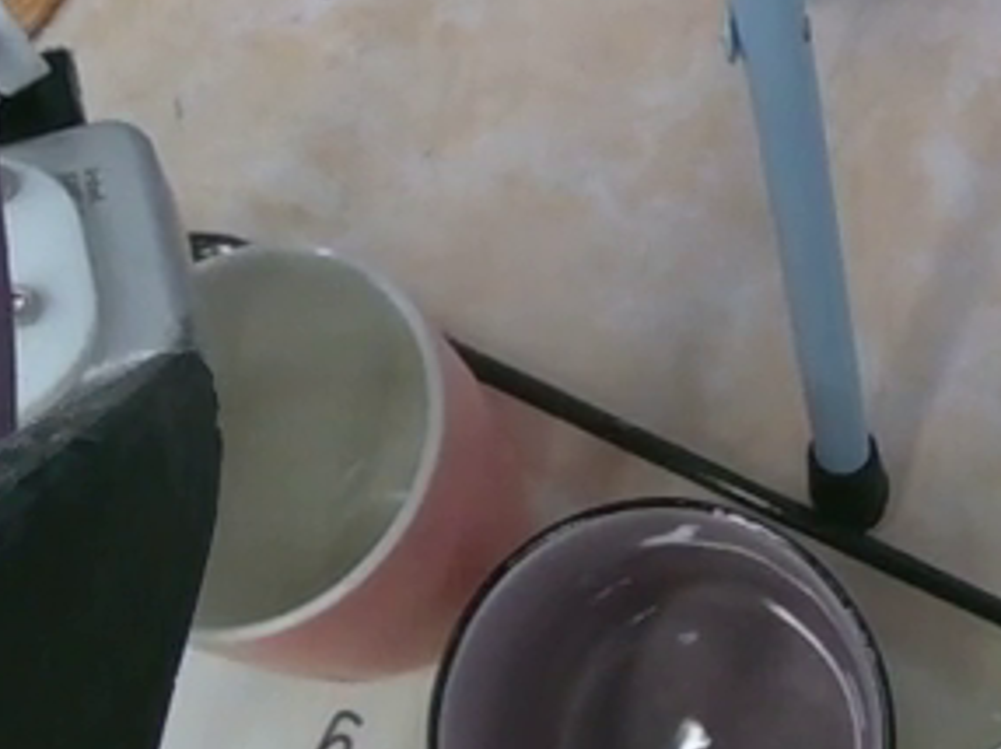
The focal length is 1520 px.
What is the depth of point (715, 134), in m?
0.426
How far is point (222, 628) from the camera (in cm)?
29.4
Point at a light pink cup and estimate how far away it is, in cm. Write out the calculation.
Pixel: (320, 474)
Edge pixels: (364, 267), (364, 677)
Span in pixels = 677 - 267 = 410 px
True span ≈ 8.9 cm
Depth = focal length × true span / span in pixels = 1520 × 8.9 / 410 = 33.0 cm
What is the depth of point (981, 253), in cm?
40.0
